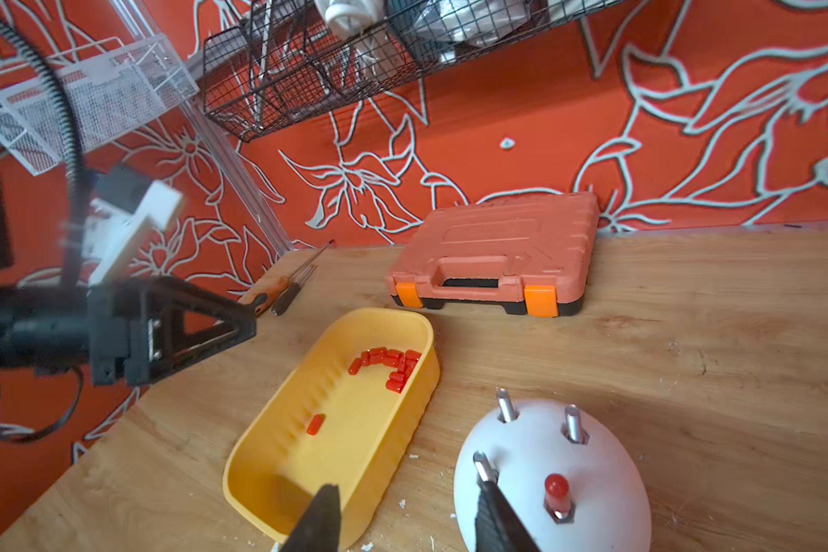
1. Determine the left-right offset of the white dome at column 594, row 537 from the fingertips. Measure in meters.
Looks like 0.093 meters right.
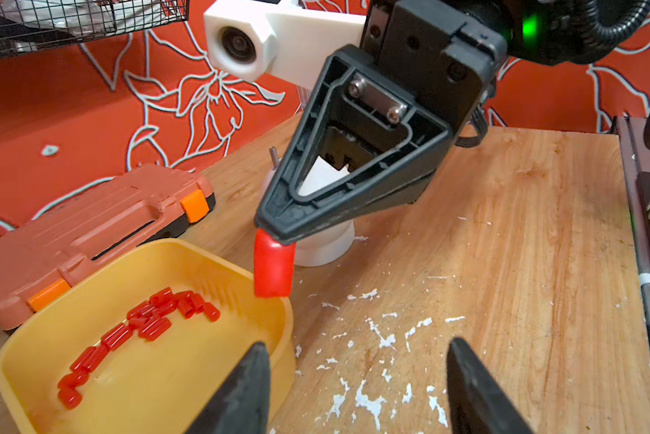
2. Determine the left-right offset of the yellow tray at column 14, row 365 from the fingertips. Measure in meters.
Looks like 0.289 meters left.
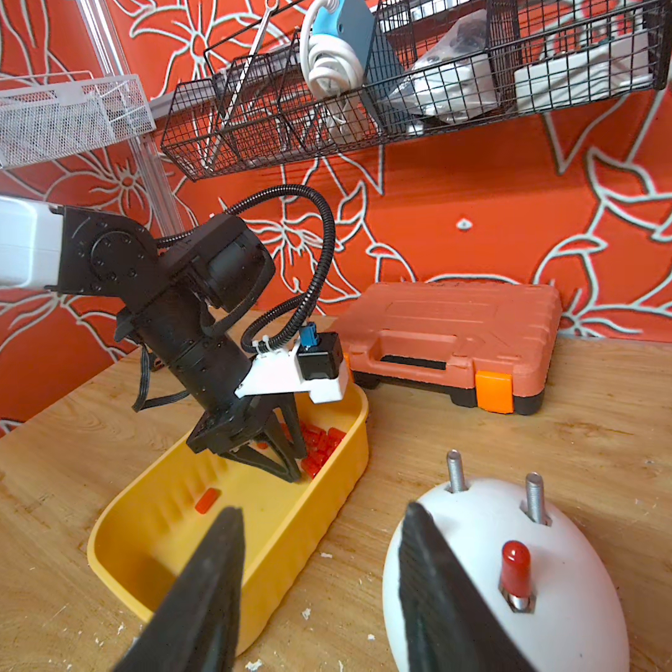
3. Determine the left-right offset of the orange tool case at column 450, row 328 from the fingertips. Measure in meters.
Looks like 0.148 meters right.
